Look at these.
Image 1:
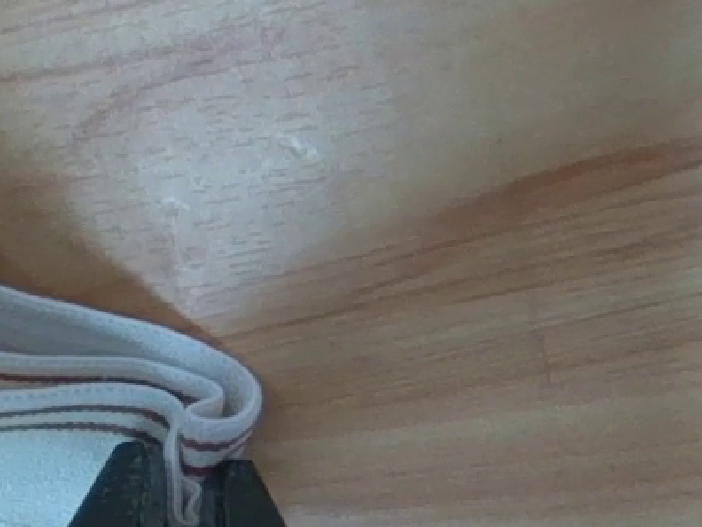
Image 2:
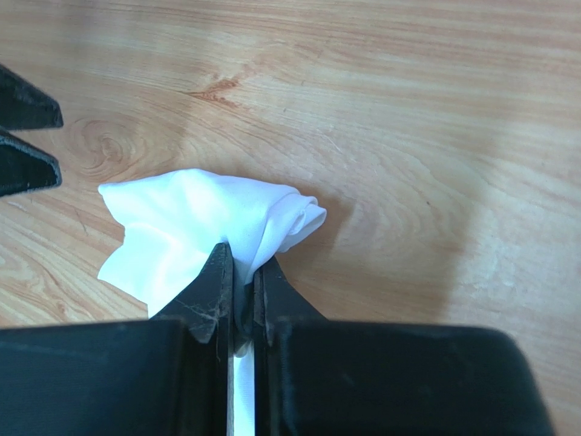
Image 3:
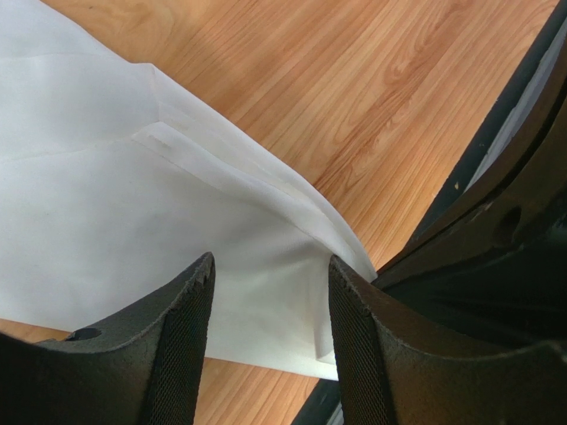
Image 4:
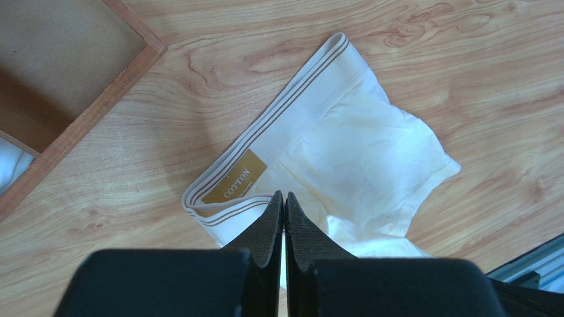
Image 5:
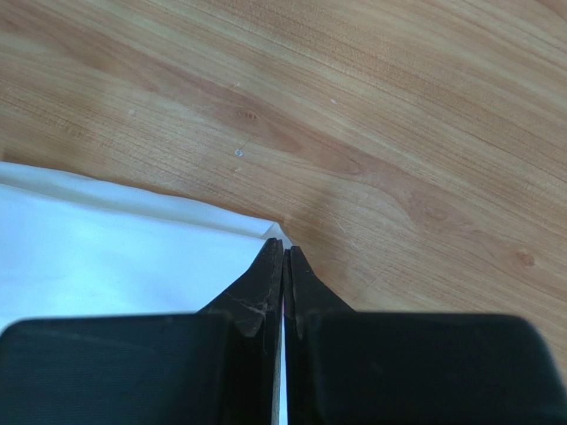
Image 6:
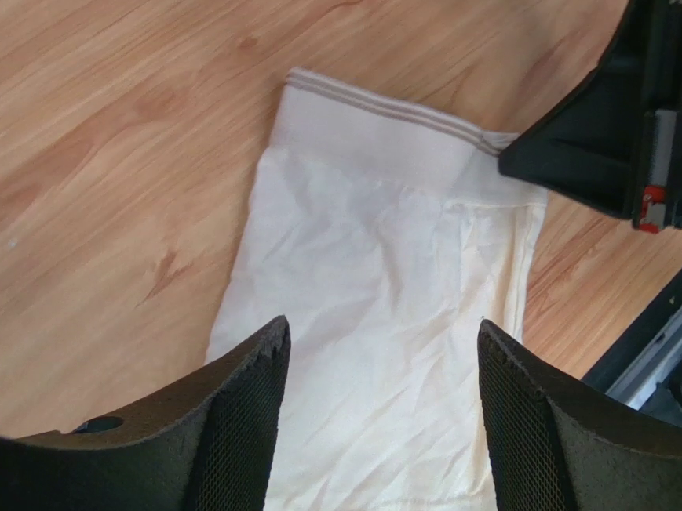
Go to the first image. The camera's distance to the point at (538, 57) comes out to thirteen centimetres.
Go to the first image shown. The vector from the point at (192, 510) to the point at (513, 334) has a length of four centimetres.
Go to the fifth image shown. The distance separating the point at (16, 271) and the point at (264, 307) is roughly fifteen centimetres.
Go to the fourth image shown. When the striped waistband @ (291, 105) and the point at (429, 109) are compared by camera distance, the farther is the point at (429, 109).
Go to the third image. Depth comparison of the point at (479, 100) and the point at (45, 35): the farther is the point at (479, 100).
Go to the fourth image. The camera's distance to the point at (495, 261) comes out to forty-four centimetres.
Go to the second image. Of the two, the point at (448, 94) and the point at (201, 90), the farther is the point at (201, 90).
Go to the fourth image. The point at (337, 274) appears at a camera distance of three centimetres.
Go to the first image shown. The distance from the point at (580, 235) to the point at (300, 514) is five centimetres.
